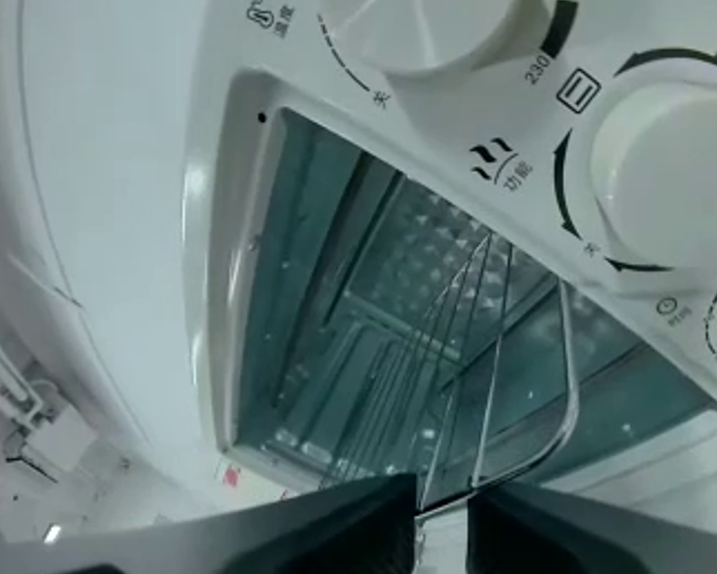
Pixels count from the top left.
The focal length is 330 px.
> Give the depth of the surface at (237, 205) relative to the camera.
11.6 centimeters or so.
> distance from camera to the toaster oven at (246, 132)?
9.7 centimeters from the camera.
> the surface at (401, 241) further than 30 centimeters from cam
Yes
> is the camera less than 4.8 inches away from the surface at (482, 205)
Yes
